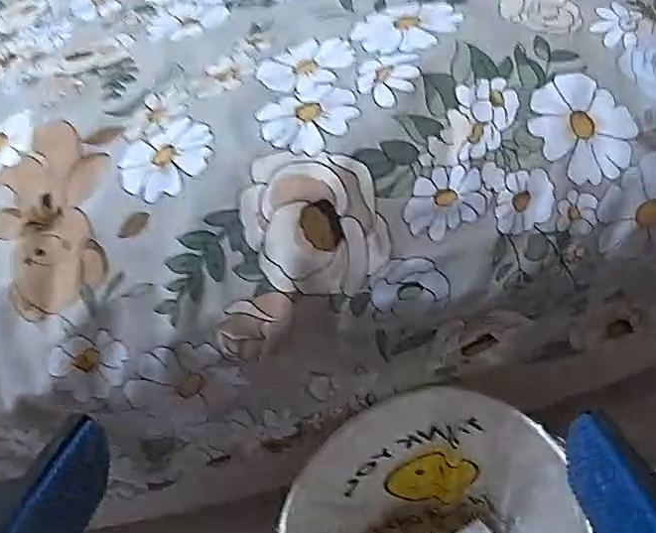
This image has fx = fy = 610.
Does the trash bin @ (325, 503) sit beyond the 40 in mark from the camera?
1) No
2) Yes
1
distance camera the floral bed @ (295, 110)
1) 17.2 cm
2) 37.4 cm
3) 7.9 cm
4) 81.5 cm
2
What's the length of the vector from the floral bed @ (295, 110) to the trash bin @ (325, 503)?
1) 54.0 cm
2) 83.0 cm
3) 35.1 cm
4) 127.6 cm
3
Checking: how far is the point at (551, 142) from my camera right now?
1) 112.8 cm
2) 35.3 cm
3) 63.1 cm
2
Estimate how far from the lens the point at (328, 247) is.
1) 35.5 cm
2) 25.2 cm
1
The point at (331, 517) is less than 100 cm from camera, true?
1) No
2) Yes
2
